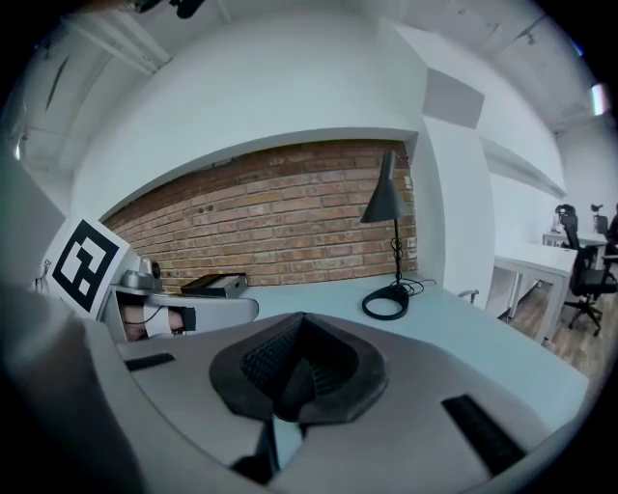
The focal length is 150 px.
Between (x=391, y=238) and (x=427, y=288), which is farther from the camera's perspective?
(x=391, y=238)

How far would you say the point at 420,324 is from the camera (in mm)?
301

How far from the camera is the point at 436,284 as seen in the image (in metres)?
0.480

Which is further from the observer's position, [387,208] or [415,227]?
[415,227]

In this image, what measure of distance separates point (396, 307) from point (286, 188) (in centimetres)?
65.6

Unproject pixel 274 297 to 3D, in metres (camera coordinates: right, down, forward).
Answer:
(-0.141, 0.231, 0.587)

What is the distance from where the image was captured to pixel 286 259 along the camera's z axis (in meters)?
0.700

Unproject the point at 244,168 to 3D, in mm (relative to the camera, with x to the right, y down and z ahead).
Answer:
(-319, -380, 657)

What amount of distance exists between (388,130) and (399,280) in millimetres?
627

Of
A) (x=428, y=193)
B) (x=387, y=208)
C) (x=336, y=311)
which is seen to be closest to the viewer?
(x=387, y=208)

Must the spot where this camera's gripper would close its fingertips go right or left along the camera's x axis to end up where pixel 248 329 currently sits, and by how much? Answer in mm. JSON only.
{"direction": "left", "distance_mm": 27}

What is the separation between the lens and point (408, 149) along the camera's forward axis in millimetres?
572

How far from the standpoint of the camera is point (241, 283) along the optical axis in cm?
66.2

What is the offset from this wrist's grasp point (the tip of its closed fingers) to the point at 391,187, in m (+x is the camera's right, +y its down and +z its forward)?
(0.246, -0.212, 0.262)

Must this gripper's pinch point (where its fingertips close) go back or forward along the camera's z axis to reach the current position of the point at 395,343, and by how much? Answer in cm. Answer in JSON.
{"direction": "back", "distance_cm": 4.7}

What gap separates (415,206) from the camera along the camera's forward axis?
0.631m

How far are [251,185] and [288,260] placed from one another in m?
0.411

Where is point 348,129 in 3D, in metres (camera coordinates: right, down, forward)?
(0.166, -0.471, 0.502)

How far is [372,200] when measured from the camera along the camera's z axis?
39.7 cm

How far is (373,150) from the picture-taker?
614 mm

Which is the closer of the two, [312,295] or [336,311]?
[336,311]

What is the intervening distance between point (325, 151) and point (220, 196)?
57.9cm

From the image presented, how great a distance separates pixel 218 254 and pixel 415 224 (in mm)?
1051

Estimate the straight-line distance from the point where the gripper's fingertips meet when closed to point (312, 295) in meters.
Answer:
0.498

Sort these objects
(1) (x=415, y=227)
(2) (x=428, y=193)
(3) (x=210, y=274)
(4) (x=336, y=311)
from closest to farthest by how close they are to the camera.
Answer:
(4) (x=336, y=311) → (2) (x=428, y=193) → (1) (x=415, y=227) → (3) (x=210, y=274)

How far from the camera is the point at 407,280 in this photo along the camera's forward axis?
58.6cm

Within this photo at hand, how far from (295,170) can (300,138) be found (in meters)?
0.147
